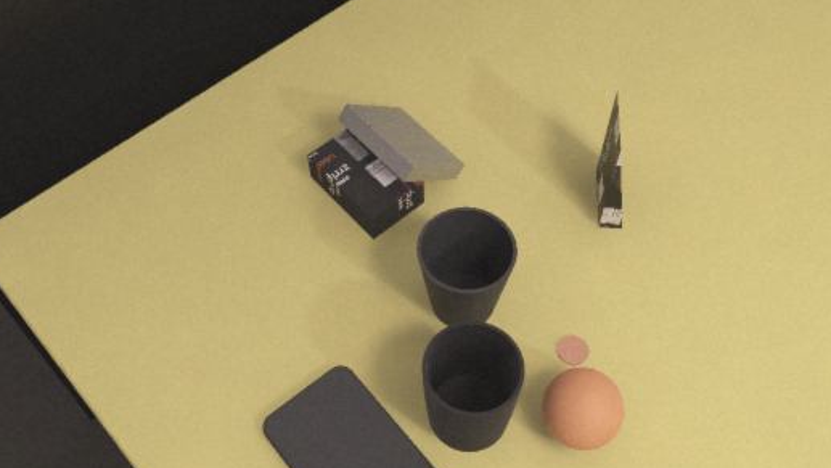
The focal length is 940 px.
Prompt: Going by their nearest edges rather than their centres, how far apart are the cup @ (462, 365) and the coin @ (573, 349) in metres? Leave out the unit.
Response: 0.05

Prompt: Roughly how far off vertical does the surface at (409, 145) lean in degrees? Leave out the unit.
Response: 49

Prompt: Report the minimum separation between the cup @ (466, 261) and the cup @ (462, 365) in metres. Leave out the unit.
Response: 0.02

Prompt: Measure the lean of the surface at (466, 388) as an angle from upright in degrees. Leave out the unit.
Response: 90

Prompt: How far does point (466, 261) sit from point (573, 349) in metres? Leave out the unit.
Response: 0.11

